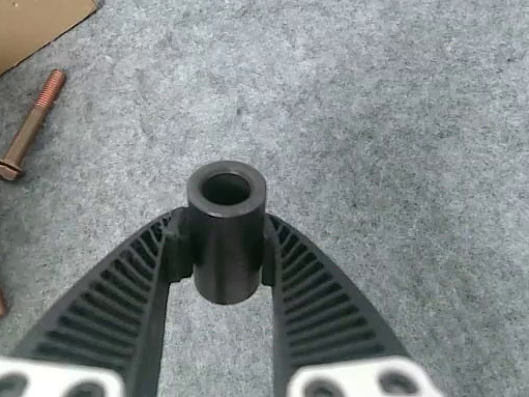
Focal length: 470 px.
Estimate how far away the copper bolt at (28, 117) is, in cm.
28.8
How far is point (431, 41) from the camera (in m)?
0.260
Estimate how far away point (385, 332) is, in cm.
8.6
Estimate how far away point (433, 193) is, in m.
0.231
